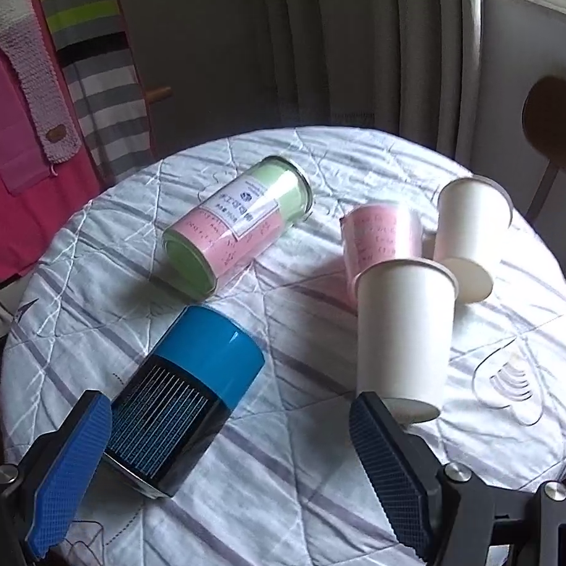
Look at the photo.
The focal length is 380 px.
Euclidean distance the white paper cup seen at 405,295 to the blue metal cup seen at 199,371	127 mm.
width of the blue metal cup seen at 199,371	58 mm.
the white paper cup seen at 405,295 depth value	206 mm.
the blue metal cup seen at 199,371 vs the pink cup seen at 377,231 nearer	The blue metal cup.
